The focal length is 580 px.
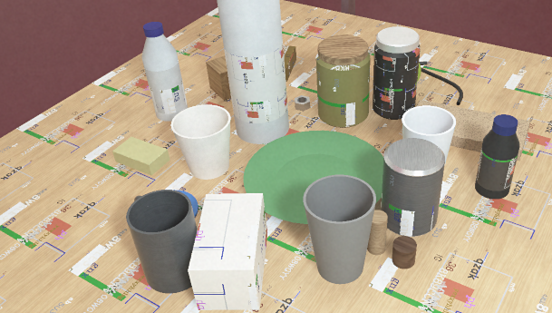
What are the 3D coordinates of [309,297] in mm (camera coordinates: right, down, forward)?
(40, 166, 682)

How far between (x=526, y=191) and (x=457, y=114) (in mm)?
178

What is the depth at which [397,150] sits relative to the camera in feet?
2.334

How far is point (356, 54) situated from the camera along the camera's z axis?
0.869 m

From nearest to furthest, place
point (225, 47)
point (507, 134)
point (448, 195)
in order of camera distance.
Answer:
point (507, 134)
point (448, 195)
point (225, 47)

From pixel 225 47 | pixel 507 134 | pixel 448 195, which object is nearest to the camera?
pixel 507 134

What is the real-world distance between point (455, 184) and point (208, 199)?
0.351m

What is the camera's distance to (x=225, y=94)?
1.036m

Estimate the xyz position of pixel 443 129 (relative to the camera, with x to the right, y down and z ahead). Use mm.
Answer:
(228, -37, 782)

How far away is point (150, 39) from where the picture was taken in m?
0.925

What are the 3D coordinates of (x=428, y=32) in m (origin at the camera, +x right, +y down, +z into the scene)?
(0.313, -0.256, 1.190)

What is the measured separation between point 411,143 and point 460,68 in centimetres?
41.5

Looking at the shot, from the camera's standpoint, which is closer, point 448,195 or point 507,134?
point 507,134

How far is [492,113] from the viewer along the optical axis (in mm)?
910

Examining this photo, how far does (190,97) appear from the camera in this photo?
105.6 cm

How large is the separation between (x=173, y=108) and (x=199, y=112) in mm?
126

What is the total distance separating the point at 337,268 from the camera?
67.2cm

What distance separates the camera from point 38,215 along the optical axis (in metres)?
0.835

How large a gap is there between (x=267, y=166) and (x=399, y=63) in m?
0.255

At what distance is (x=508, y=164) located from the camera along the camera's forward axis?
750mm

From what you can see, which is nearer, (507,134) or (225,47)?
(507,134)

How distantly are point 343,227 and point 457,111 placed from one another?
404mm

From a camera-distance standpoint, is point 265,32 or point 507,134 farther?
point 265,32
